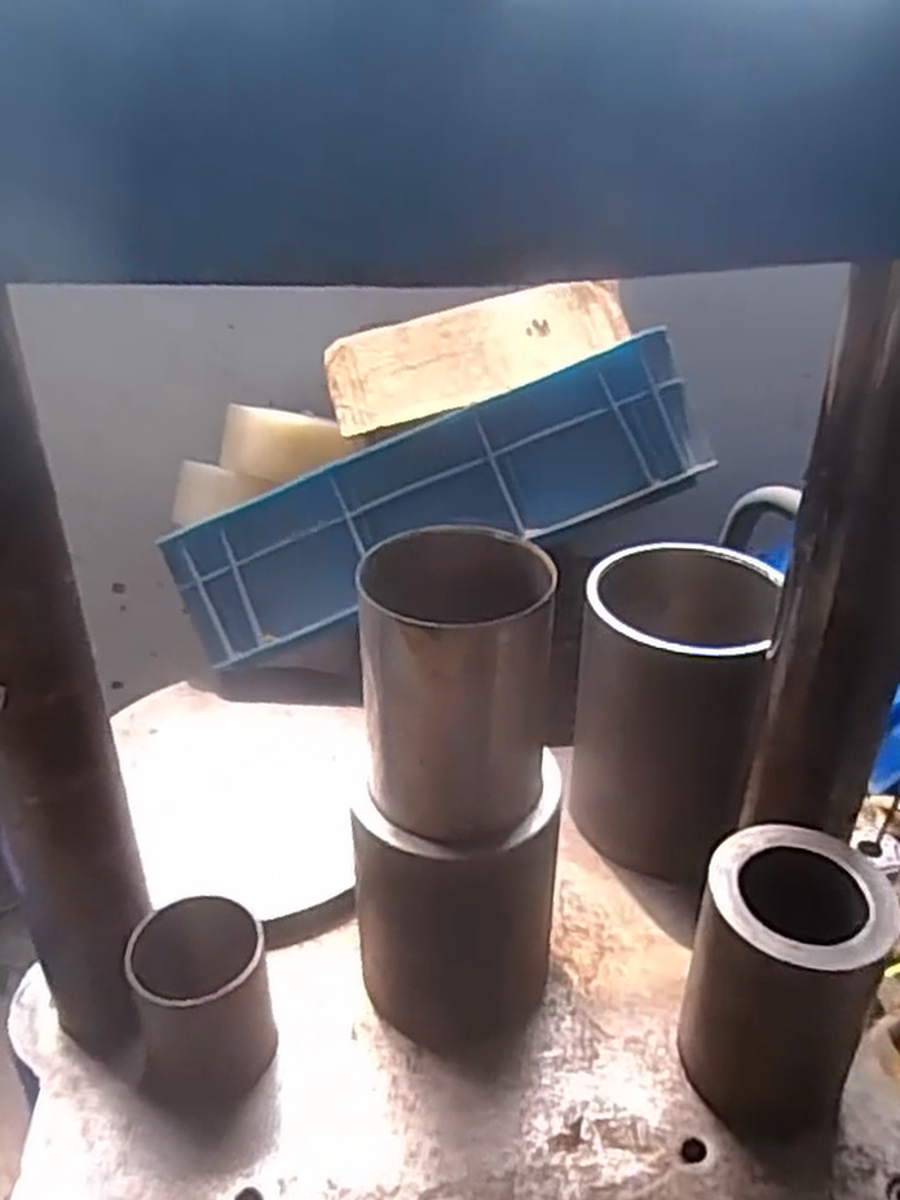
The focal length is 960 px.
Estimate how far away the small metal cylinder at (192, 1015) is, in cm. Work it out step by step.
Endpoints: (187, 897), (217, 1108)
Actual span ~ 11.6 cm
Span in the image = sqrt((217 - 187)**2 + (1108 - 897)**2) = 213 px
Depth = focal length * actual span / span in the image = 960 * 11.6 / 213 = 52.3 cm
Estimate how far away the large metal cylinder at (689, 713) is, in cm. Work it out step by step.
Endpoints: (691, 543), (628, 871)
Actual span ~ 22.1 cm
Span in the image = sqrt((691 - 628)**2 + (871 - 543)**2) = 334 px
Depth = focal length * actual span / span in the image = 960 * 22.1 / 334 = 63.5 cm
